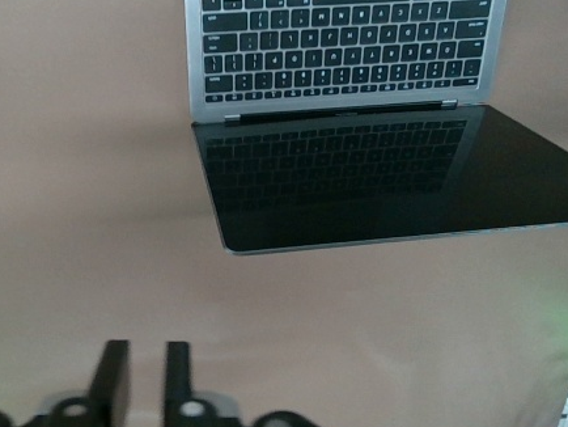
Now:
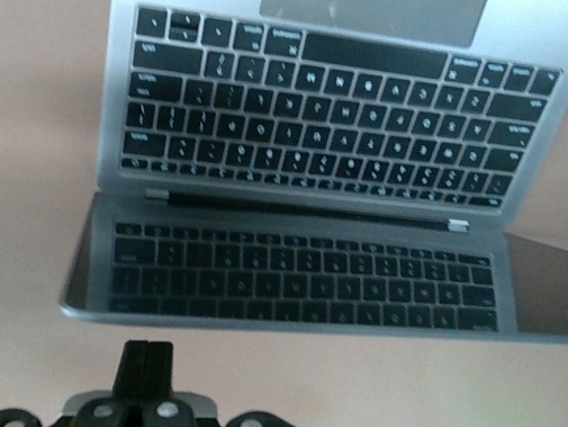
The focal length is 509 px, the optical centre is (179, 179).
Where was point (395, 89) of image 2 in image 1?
[381, 13]
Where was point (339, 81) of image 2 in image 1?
[341, 15]
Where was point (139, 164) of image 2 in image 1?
[217, 98]
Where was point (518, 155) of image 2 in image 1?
[481, 42]
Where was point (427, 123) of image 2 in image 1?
[408, 32]
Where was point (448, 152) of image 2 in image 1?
[428, 50]
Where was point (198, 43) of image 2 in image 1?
[243, 9]
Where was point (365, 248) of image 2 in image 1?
[382, 125]
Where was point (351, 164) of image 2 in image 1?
[361, 71]
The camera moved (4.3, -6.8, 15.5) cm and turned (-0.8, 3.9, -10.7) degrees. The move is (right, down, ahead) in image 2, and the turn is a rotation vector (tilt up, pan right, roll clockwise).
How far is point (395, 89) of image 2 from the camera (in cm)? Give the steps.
In image 1: (381, 13)
Lens distortion: small
Without the rotation = (381, 13) rotated by (0.8, -3.9, 10.7) degrees = (370, 46)
Disparity in y = 46 − 89 = -43 px
Pixels from centre = 46 − 179 = -133 px
Depth = (focal length × move down − pixels from centre × move ahead) ÷ disparity = (509 × (-6.8) − (-133) × 15.5) ÷ (-43) = (-3461.2 − (-2061.5)) ÷ (-43) = -1399.7 ÷ (-43) = 32.6 cm
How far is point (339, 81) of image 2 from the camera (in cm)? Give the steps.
In image 1: (341, 15)
Lens distortion: small
Without the rotation = (341, 15) rotated by (0.8, -3.9, 10.7) degrees = (332, 40)
Disparity in y = 40 − 81 = -41 px
Pixels from centre = 40 − 179 = -139 px
Depth = (focal length × move down − pixels from centre × move ahead) ÷ disparity = (509 × (-6.8) − (-139) × 15.5) ÷ (-41) = (-3461.2 − (-2154.5)) ÷ (-41) = -1306.7 ÷ (-41) = 31.9 cm
